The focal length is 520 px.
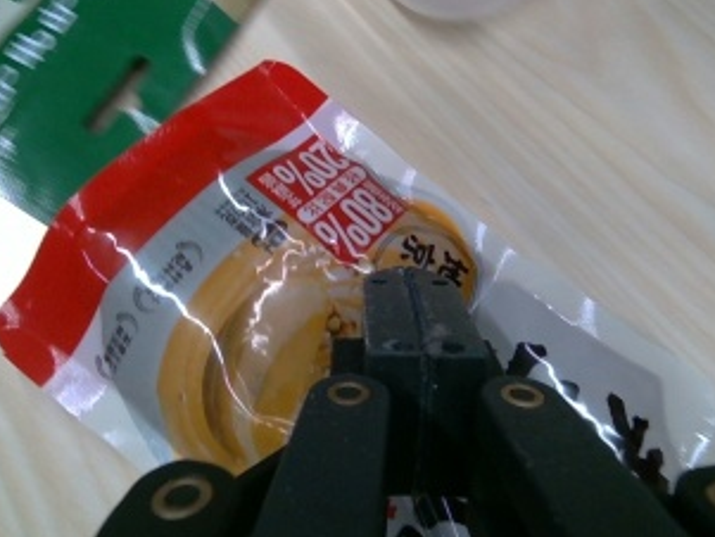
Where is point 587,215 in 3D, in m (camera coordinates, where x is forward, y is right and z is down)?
(0.125, 0.056, -0.013)

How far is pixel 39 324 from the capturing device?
0.386 feet

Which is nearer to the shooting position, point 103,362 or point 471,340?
point 471,340

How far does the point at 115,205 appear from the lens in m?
0.119

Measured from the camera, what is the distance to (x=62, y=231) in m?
0.119

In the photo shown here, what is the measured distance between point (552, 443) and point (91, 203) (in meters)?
0.110

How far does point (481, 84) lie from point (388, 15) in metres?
0.033

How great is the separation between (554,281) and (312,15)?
9.7 cm

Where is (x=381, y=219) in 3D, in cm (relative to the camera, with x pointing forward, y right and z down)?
(10.3, 0.5, -1.0)

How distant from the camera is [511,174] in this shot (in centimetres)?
12.9

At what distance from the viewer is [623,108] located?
0.437 ft

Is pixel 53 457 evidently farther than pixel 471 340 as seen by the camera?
Yes

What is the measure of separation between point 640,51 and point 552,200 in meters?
0.052

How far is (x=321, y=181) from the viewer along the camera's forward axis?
0.121 m

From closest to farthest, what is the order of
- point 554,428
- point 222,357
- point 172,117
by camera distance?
1. point 554,428
2. point 222,357
3. point 172,117

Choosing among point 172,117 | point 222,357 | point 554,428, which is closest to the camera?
point 554,428

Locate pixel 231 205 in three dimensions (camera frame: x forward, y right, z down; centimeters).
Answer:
(12.1, -2.9, -1.5)

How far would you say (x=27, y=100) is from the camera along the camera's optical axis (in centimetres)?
12.9

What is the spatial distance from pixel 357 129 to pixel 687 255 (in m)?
0.085

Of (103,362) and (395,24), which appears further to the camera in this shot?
(395,24)

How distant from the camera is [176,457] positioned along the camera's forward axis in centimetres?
10.1

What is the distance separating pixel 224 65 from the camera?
0.461 feet

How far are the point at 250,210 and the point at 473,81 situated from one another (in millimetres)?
68
